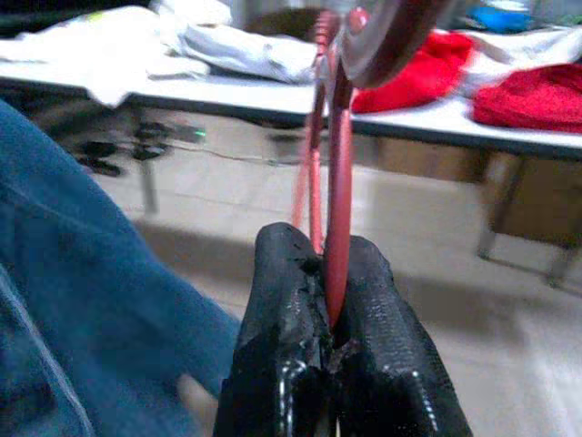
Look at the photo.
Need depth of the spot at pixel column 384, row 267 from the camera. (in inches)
About 2.9 inches.
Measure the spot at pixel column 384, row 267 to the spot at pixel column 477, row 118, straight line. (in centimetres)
Estimated: 54.6 centimetres.
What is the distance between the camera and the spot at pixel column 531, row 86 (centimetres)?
That's 57.8 centimetres.
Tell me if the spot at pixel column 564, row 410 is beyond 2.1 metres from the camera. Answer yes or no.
no
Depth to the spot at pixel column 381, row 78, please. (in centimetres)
Somewhere near 6.1 centimetres.
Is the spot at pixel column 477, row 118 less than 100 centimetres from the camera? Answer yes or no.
yes
